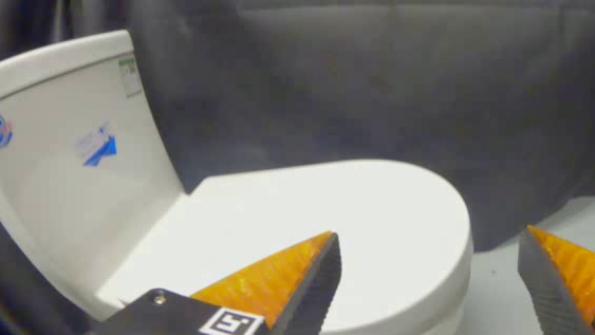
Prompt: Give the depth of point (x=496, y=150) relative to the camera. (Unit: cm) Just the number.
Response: 66.6

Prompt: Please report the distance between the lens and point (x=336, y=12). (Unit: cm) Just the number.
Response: 62.1

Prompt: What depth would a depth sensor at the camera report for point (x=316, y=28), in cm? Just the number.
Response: 64.6

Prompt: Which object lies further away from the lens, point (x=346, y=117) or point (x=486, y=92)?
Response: point (x=346, y=117)

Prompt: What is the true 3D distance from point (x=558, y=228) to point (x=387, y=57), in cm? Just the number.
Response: 67.9

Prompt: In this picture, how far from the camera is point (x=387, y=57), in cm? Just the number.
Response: 63.6

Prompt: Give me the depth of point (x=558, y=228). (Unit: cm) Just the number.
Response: 71.5

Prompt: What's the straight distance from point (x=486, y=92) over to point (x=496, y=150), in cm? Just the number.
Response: 15.8

